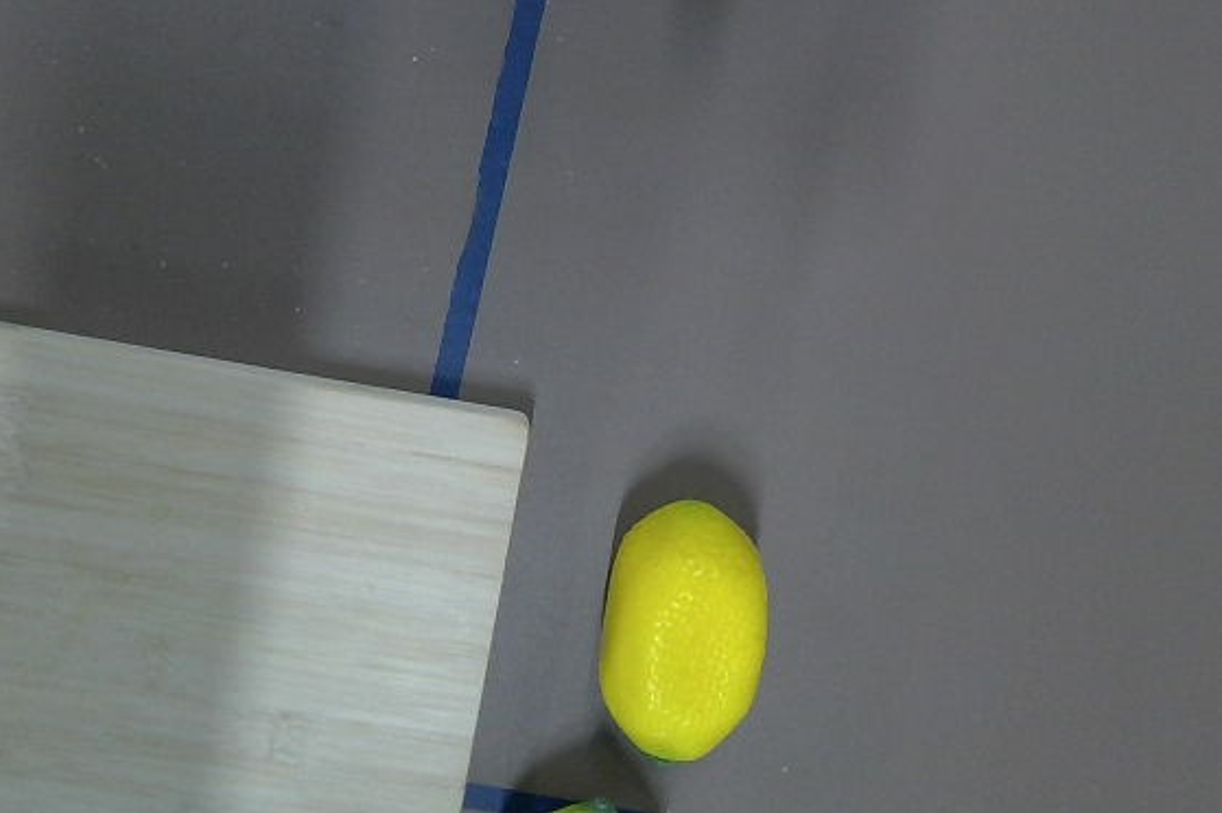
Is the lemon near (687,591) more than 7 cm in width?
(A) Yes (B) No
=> B
